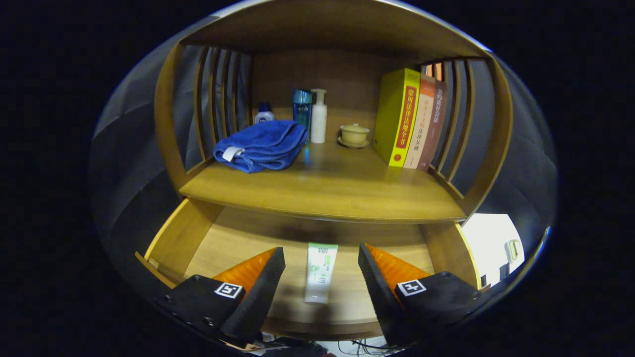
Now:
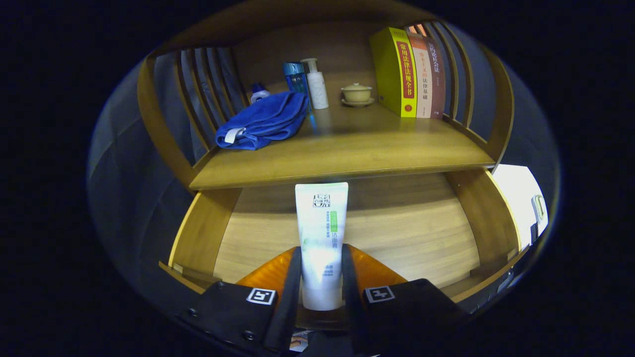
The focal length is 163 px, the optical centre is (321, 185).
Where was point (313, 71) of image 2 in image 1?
[319, 103]
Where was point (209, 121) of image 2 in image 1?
[212, 129]
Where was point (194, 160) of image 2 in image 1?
[186, 162]
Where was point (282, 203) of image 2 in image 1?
[262, 226]
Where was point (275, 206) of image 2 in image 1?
[254, 227]
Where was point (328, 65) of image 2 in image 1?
[335, 99]
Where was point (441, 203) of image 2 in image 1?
[409, 247]
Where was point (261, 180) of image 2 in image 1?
[250, 205]
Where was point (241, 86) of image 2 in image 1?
[250, 100]
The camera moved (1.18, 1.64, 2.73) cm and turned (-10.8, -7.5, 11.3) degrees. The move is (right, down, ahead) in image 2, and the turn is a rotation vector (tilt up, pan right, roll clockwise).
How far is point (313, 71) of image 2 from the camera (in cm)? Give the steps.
In image 1: (319, 103)
Lens distortion: too large to triangulate
Depth ≈ 34.7 cm
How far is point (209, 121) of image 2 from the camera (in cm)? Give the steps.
In image 1: (212, 129)
Lens distortion: too large to triangulate
Depth ≈ 29.5 cm
